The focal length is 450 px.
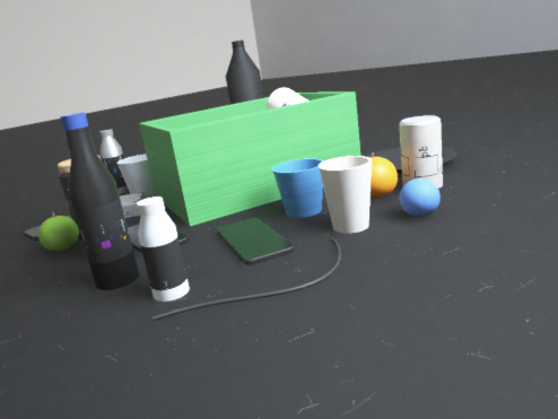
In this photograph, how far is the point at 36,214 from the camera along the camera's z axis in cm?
102.0

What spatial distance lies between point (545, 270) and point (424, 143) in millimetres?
312

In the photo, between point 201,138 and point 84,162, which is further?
point 201,138

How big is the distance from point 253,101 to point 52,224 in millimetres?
536

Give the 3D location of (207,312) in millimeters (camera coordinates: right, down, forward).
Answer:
(-81, 116, 504)

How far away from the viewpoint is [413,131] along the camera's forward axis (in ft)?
2.461

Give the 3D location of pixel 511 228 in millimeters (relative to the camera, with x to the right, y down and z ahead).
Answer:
(301, 25, 605)

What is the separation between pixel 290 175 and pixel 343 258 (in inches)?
7.35

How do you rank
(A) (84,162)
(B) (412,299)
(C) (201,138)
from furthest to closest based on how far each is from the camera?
1. (C) (201,138)
2. (A) (84,162)
3. (B) (412,299)

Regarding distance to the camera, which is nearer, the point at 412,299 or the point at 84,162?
the point at 412,299

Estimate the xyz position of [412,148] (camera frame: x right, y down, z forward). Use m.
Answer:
(0.222, -0.102, 0.761)

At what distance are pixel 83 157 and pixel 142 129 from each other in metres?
0.405

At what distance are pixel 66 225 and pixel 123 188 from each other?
361 mm

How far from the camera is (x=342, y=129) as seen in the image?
0.896m

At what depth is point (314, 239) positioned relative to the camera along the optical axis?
656 millimetres

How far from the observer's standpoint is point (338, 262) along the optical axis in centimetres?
56.8

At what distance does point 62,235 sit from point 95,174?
0.240m

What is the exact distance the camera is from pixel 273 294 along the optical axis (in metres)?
0.517

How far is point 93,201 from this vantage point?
21.68 inches

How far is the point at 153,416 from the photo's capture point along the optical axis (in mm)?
362

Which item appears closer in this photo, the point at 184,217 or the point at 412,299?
the point at 412,299

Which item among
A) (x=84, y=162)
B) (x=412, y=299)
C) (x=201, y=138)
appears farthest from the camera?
(x=201, y=138)

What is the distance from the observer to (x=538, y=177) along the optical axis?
0.776 metres
